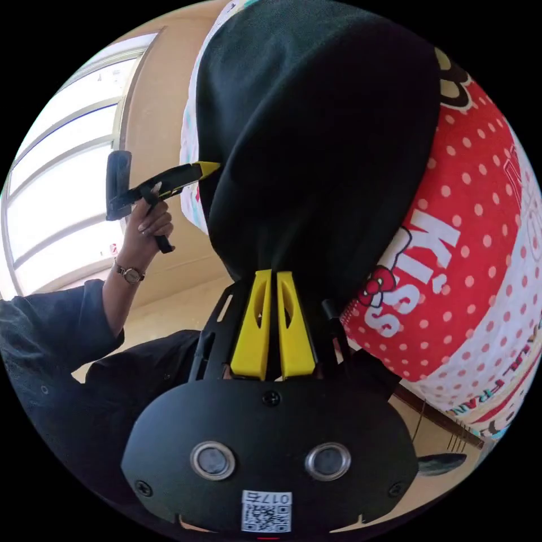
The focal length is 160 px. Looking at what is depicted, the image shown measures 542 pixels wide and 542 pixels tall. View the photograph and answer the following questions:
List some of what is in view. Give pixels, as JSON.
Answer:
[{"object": "window", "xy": [56, 169]}, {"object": "pants", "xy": [316, 135]}]

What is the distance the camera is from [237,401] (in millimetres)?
42

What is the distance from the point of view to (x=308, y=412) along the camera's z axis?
39mm

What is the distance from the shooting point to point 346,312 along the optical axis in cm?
13.4

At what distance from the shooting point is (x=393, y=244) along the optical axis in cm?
8.7

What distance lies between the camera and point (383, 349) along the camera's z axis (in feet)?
0.365

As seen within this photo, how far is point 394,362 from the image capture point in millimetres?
104

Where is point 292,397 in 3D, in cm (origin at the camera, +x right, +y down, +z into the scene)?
(0.7, 4.0, 4.4)

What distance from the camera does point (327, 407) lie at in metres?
0.040

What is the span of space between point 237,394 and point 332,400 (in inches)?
1.27

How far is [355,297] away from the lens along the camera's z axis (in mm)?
121

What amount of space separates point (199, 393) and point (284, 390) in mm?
30

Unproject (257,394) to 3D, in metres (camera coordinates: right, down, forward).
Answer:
(-0.005, 0.040, 0.045)
